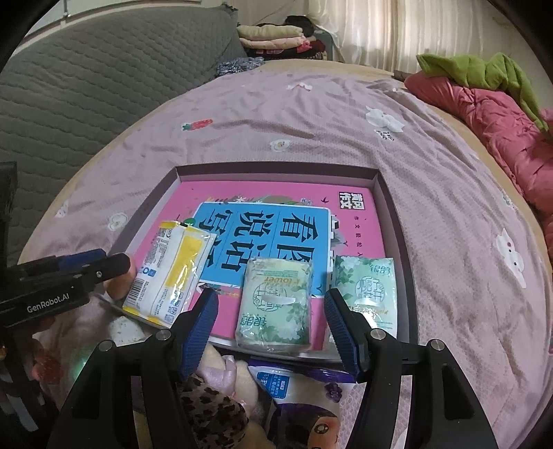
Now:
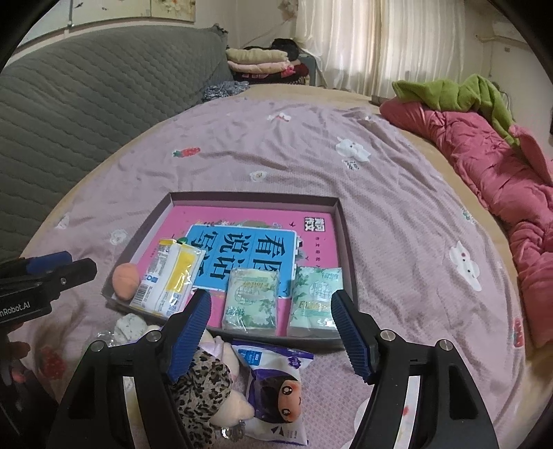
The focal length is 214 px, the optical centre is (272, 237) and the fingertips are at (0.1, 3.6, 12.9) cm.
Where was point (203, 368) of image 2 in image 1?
[205, 413]
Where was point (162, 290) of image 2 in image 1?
[161, 287]
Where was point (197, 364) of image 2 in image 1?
[196, 408]
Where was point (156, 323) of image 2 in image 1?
[154, 328]
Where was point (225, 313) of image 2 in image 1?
[240, 322]
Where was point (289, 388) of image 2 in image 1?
[325, 426]
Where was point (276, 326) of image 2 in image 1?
[310, 340]
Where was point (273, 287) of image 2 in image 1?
[305, 284]
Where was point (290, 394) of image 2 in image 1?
[325, 433]
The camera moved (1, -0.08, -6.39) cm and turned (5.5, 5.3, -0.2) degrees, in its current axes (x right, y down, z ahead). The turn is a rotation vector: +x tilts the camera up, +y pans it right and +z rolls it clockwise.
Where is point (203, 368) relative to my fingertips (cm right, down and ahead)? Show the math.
Match in image 1: (205, 413)
Lens distortion: too large to triangulate
Estimated depth ≈ 12.9 cm
Right of the camera ≈ -5.1 cm
Down from the camera ≈ 9.7 cm
From the fingertips = (right, down, depth) - fingertips = (-5.1, 9.7, 12.9) - (0.1, 3.6, 12.9) = (-5.2, 6.1, 0.0) cm
Between the fingers? no
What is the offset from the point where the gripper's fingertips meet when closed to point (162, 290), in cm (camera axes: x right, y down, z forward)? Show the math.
Match in image 1: (161, 287)
Lens distortion: significant, but it mostly cancels in the depth
With the camera's turn undone = (161, 287) rotated by (-5.5, -5.3, 0.2) degrees = (131, 312)
Shift in x = 131 - 162 = -31 px
Pixels from centre = 131 - 272 = -141 px
Depth = (focal length × move right - pixels from centre × move ahead) / shift = (214 × 1 - (-141) × (-6.39)) / (-31) = (214 - 900.99) / (-31) = -686.99 / (-31) = 22.2 cm
Right of the camera ≈ -12.9 cm
Down from the camera ≈ 6.3 cm
From the fingertips = (right, down, depth) - fingertips = (-12.9, 6.3, 22.2) - (0.1, 3.6, 12.9) = (-13.0, 2.7, 9.3) cm
Between the fingers? no
